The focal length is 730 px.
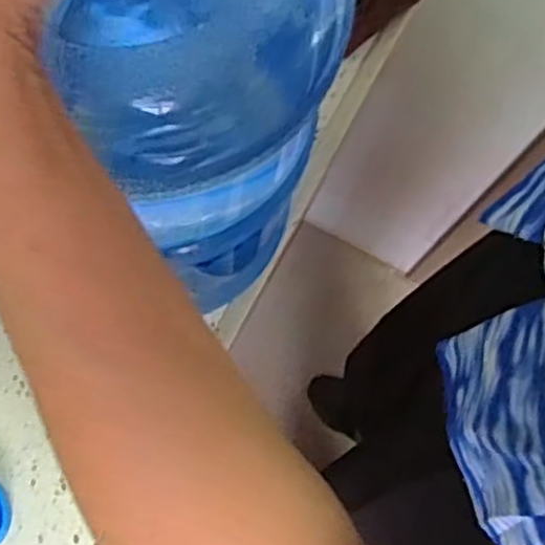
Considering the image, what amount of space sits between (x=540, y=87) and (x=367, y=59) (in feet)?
1.23

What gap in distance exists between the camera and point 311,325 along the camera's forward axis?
4.500ft

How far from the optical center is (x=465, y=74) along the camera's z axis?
101.8 cm

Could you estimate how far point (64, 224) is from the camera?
0.689 ft

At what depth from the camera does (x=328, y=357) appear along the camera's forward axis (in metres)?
1.35

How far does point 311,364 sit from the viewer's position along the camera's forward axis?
1338 millimetres

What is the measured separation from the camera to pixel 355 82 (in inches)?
24.41

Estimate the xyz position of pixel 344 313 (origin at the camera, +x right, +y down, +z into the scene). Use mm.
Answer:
(132, 82, 1398)

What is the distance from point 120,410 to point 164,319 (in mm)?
33

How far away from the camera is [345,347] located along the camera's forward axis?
1.37 meters

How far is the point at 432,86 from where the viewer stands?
1089 mm

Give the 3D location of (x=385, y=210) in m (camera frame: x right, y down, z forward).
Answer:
(0.199, -0.109, 1.362)

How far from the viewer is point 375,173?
1.31m

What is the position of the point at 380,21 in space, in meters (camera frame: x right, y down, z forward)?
(0.086, -0.203, 0.631)

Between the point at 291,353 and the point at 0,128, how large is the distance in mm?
1159

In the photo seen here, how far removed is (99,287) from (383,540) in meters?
0.64
